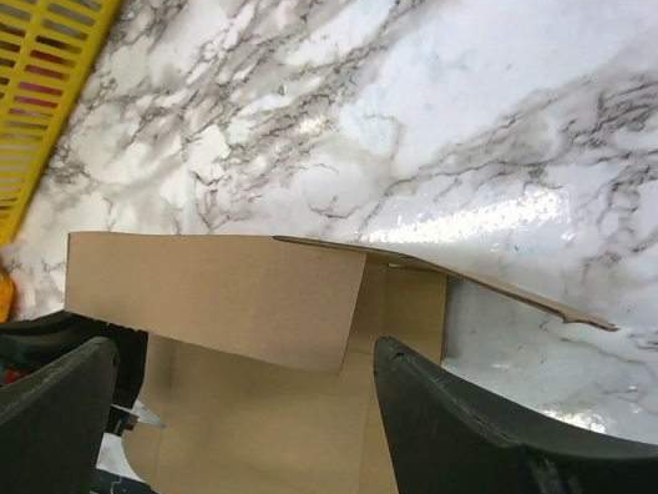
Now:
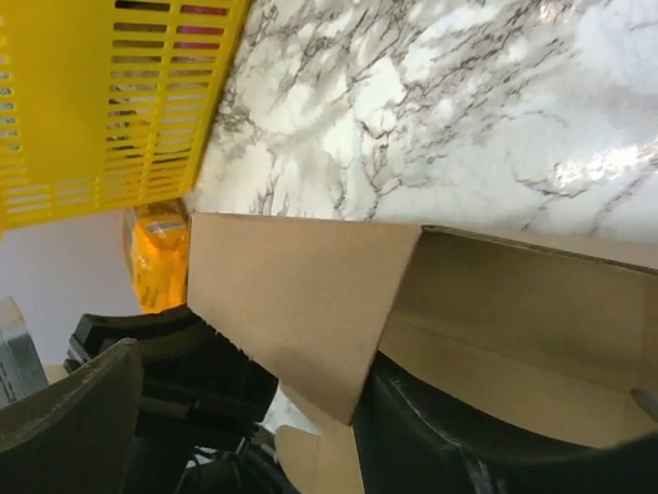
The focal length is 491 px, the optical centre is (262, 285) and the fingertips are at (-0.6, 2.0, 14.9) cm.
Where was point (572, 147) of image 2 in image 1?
[342, 186]
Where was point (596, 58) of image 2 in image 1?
[350, 132]
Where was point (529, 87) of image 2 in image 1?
[314, 149]
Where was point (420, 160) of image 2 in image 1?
[243, 200]
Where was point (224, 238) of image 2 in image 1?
[111, 250]
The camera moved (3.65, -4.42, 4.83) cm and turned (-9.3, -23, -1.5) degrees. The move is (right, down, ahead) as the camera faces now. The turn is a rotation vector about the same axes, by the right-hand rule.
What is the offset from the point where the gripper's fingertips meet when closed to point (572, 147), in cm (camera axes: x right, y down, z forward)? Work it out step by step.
In image 1: (342, 186)
Lens distortion: small
Without the rotation = (342, 186) rotated by (9.3, 23, 1.5) degrees = (588, 78)
Shift in y = 78 - 147 = -69 px
Pixels from centre = 78 - 285 = -207 px
Depth = (focal length * move down - pixels from centre * move ahead) / shift = (491 * (-4.42) - (-207) * 4.83) / (-69) = (-2170.22 - (-999.81)) / (-69) = -1170.41 / (-69) = 17.0 cm
Right of the camera ≈ 10.9 cm
Down from the camera ≈ -4.8 cm
From the fingertips = (right, down, depth) - fingertips = (10.9, -4.8, 17.0) - (-0.6, 2.0, 14.9) = (11.5, -6.8, 2.1) cm
Is that point where the fingertips would close? no
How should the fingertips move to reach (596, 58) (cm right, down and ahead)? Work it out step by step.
In image 1: (350, 132)
Lens distortion: small
Without the rotation = (350, 132) rotated by (9.3, 23, 1.5) degrees = (607, 5)
Shift in y = 5 - 58 = -53 px
Pixels from centre = 5 - 285 = -280 px
Depth = (focal length * move down - pixels from centre * move ahead) / shift = (491 * (-4.42) - (-280) * 4.83) / (-53) = (-2170.22 - (-1352.4)) / (-53) = -817.82 / (-53) = 15.4 cm
Right of the camera ≈ 10.6 cm
Down from the camera ≈ -7.3 cm
From the fingertips = (right, down, depth) - fingertips = (10.6, -7.3, 15.4) - (-0.6, 2.0, 14.9) = (11.2, -9.3, 0.5) cm
Is that point where the fingertips would close? no
